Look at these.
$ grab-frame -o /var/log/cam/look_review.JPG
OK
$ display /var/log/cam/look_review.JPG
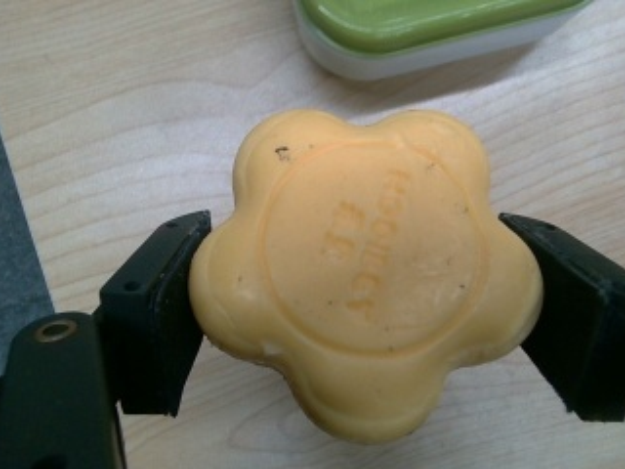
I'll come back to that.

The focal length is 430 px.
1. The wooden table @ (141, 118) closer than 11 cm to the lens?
No
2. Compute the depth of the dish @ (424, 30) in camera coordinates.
11.1 cm
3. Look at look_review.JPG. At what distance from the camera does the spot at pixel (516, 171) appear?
14.8 cm
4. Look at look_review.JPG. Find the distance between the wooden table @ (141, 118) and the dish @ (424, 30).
10.1 cm
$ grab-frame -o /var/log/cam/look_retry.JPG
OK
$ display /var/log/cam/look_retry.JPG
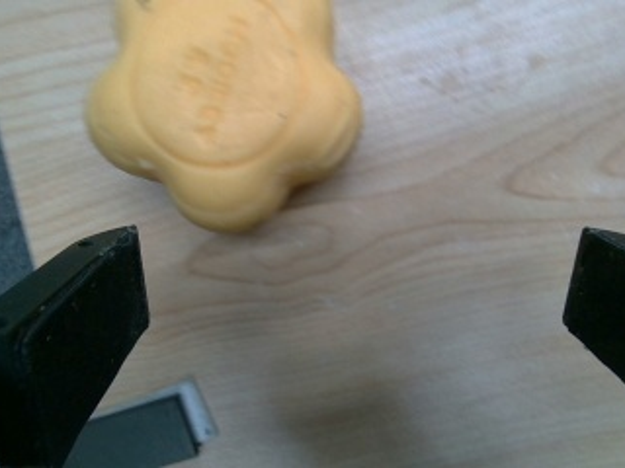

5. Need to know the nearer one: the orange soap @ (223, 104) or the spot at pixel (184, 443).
The orange soap @ (223, 104)
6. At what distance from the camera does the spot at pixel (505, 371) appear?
12.9 cm
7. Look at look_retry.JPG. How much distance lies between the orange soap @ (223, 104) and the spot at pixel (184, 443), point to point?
10.4 cm
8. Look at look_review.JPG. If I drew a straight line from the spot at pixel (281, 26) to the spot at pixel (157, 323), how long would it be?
12.1 cm
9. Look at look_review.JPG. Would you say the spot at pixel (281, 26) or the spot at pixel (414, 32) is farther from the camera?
The spot at pixel (281, 26)
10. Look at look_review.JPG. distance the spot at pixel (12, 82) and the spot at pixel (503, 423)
21.6 cm
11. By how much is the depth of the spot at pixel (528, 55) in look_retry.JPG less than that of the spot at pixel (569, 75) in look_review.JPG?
2.4 cm
